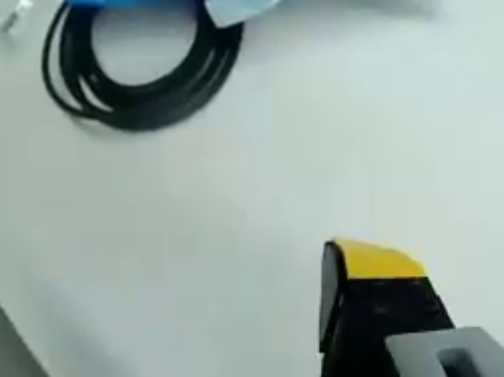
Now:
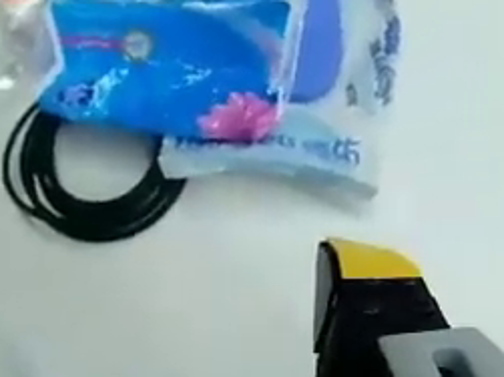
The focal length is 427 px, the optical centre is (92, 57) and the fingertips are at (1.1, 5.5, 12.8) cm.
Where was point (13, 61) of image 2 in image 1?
out of view
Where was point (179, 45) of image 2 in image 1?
out of view
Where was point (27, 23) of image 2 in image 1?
out of view
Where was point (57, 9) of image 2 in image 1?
out of view
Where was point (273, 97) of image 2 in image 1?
out of view
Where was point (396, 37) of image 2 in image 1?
out of view
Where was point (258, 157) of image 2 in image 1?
out of view
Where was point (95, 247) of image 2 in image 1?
[162, 134]
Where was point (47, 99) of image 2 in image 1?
out of view
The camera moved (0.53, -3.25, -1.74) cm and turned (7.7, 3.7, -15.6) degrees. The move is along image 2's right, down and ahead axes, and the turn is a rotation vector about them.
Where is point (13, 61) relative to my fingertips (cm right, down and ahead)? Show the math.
In image 1: out of view, so can't triangulate
Depth ≈ 30.4 cm
Right of the camera ≈ -5.8 cm
Down from the camera ≈ 0.3 cm
Offset = (right, down, depth) - fingertips = (-5.8, 0.3, 30.4) - (1.1, 5.5, 12.8) = (-6.9, -5.2, 17.6) cm
Is that point where the fingertips would close? no
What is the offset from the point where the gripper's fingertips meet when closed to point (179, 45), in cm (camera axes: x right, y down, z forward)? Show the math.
In image 1: out of view, so can't triangulate
Depth ≈ 21.9 cm
Right of the camera = (x - centre x) · depth / focal length = (179 - 92) · 21.9 / 427 = 4.5 cm
Down from the camera = (y - centre y) · depth / focal length = (45 - 57) · 21.9 / 427 = -0.6 cm
Offset = (right, down, depth) - fingertips = (4.5, -0.6, 21.9) - (1.1, 5.5, 12.8) = (3.4, -6.1, 9.1) cm
Is that point where the fingertips would close? no
